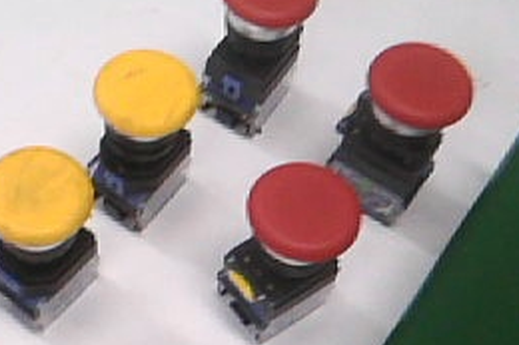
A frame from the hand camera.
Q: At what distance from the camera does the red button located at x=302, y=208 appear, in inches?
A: Measured from the camera, the red button located at x=302, y=208 is 12.9 inches away.
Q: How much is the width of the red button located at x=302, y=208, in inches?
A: The width across the red button located at x=302, y=208 works out to 1.5 inches.
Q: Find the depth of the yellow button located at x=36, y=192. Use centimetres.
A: Measured from the camera, the yellow button located at x=36, y=192 is 32.5 centimetres away.
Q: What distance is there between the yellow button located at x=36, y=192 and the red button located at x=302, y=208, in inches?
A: The segment joining the yellow button located at x=36, y=192 and the red button located at x=302, y=208 has a length of 3.5 inches.
